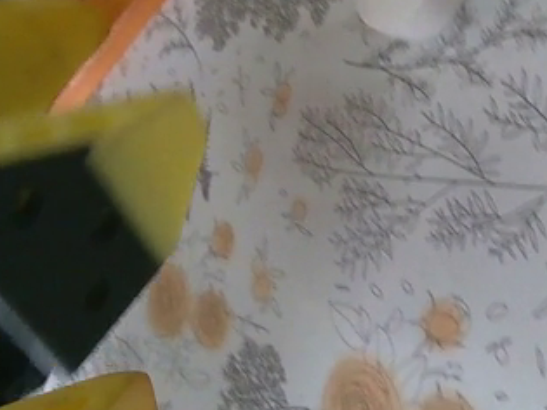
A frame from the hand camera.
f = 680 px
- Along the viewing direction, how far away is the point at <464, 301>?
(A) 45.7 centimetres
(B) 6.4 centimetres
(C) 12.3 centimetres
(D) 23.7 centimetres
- D
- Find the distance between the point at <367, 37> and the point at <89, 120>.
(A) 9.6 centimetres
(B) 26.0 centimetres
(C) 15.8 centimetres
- C
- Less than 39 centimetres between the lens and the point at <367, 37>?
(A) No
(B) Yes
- B
